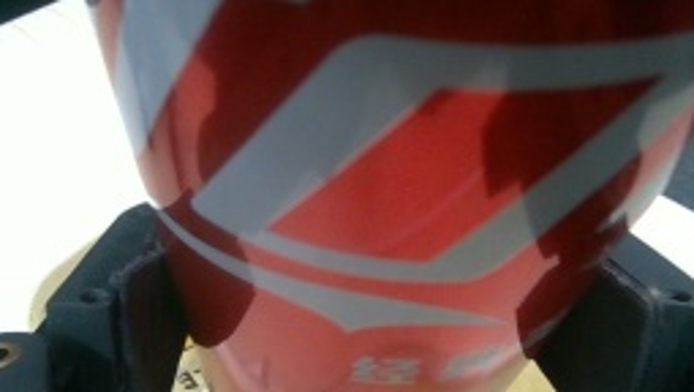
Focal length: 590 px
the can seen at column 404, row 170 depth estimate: 4.7 centimeters
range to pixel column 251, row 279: 6.2 centimeters
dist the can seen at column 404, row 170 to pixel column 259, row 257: 2.0 centimeters
